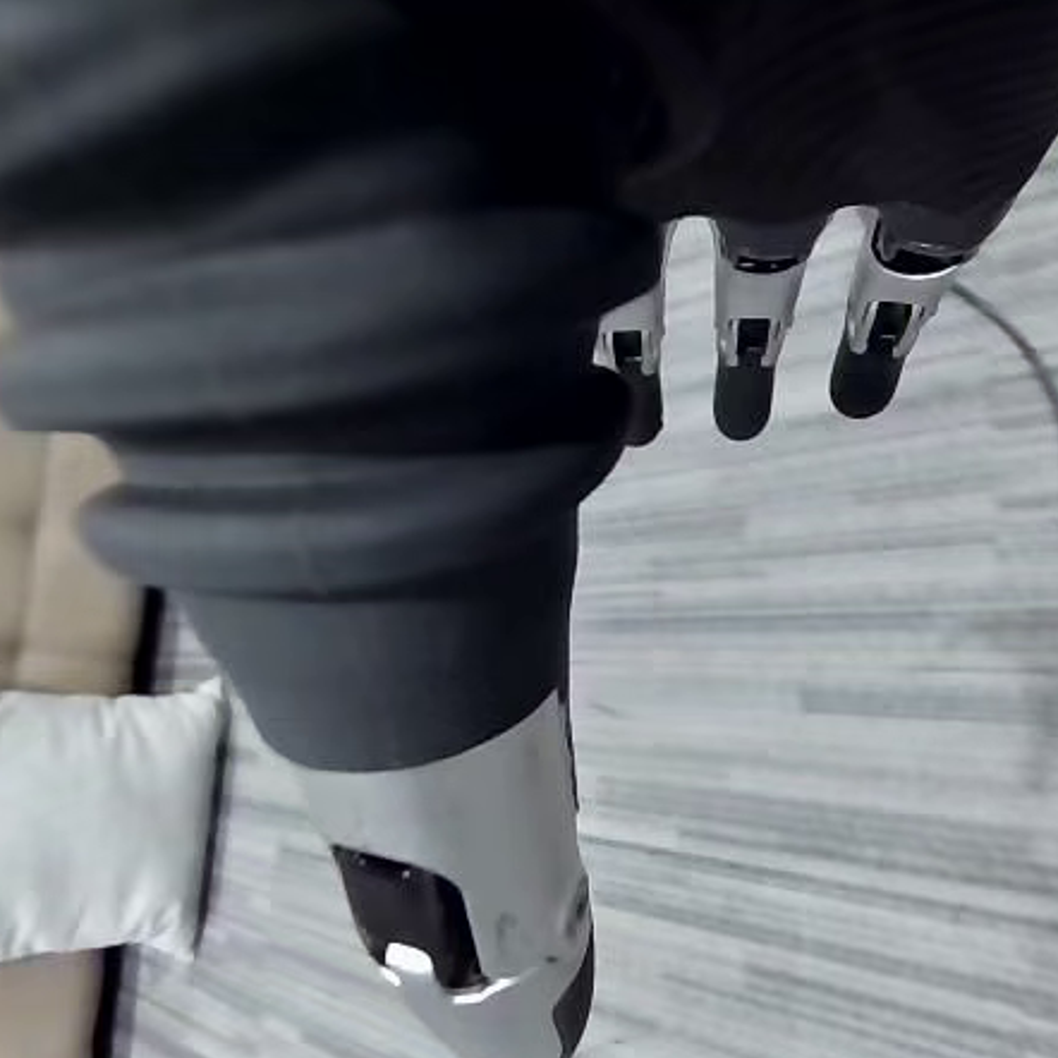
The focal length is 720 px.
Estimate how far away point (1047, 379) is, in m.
0.595
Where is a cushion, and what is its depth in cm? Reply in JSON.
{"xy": [56, 815], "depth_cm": 101.1}
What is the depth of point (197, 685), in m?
1.256
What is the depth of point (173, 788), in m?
1.112
